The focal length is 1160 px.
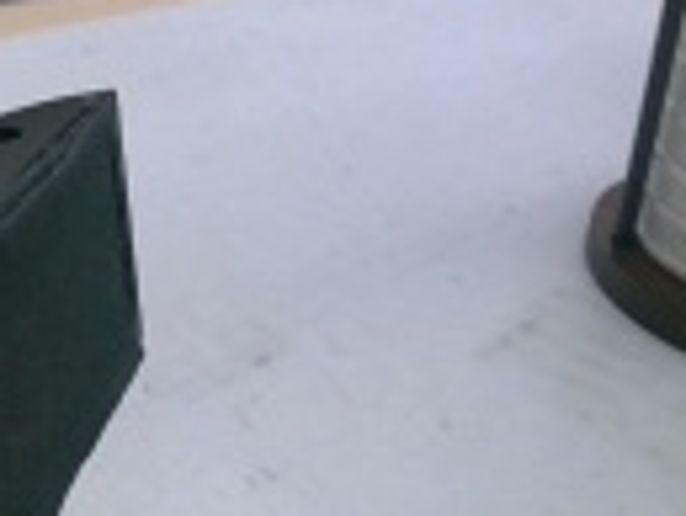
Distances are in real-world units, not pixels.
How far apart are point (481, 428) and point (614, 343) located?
0.057 metres

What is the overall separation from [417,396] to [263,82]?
189 millimetres

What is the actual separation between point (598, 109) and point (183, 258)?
202 mm

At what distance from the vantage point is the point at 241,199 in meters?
0.364

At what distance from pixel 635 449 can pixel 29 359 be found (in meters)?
0.219

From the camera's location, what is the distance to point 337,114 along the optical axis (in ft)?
1.393

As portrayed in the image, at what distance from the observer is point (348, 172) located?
1.265 feet

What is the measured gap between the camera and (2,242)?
0.269ft

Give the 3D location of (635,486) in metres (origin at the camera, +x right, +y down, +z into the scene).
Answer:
(0.069, 0.053, 0.269)

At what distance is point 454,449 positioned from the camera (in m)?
0.274

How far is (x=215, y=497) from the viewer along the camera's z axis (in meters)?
0.255

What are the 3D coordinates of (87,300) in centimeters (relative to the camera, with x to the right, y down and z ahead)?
(-2.0, 0.3, 9.6)

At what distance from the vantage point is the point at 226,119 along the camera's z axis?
1.350ft

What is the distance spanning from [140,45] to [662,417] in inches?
10.29

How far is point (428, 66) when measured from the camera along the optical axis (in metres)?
0.476

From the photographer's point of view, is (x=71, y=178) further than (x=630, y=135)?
No

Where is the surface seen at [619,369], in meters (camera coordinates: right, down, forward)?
(0.075, 0.030, 0.307)

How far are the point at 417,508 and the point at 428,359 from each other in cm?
5.5

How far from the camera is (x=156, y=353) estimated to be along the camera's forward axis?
295mm
